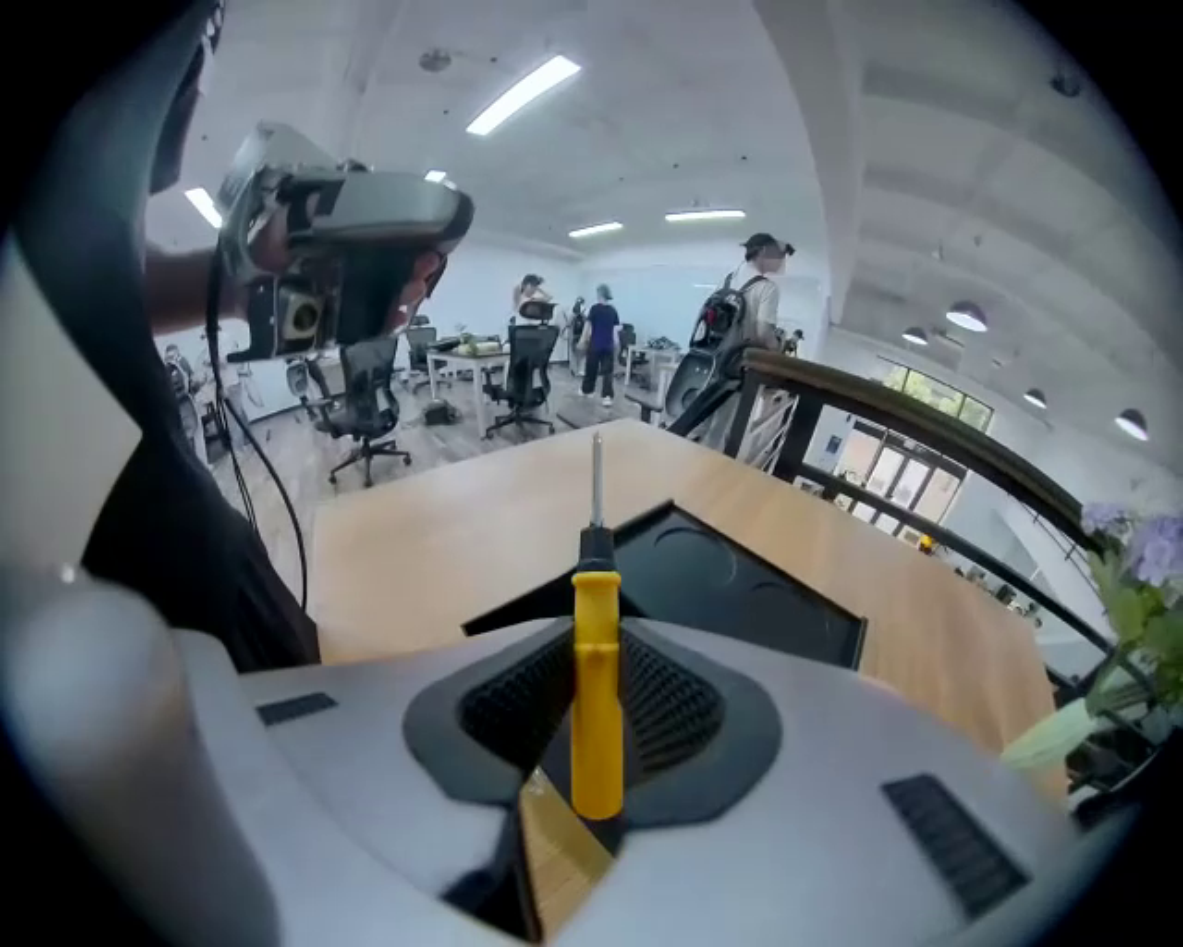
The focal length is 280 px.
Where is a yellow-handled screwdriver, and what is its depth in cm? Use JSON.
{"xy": [596, 676], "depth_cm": 9.9}
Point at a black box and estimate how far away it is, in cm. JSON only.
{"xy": [740, 594], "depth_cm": 22.3}
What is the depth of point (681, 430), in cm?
102.5
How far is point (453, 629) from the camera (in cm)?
23.7
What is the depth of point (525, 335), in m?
2.07
